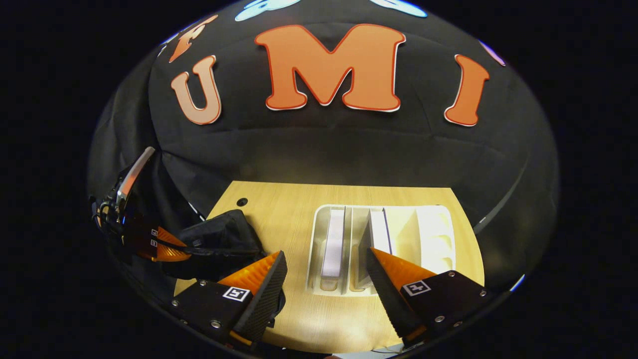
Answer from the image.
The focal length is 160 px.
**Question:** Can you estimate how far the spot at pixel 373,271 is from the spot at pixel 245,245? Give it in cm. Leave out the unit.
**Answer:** 39.3

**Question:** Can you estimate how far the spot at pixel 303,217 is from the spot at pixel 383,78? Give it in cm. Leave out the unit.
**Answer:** 54.8

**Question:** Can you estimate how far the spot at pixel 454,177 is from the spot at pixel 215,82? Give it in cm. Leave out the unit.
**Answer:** 99.4

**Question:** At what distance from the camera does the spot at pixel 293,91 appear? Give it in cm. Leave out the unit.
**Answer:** 34.3

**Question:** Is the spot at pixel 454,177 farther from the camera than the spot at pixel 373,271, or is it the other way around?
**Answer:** spot at pixel 454,177

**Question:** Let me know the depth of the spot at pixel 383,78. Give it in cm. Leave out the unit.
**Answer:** 27.9

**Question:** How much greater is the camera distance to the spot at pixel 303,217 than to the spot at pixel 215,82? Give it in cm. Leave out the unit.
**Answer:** 26.0

